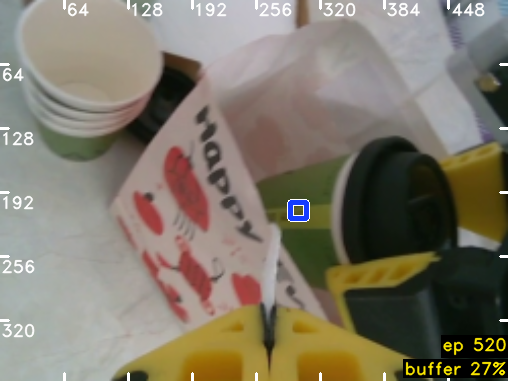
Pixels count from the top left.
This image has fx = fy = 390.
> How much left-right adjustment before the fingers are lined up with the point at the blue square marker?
1.6 cm to the right
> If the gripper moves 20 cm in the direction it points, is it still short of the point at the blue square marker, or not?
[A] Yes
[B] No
[B]
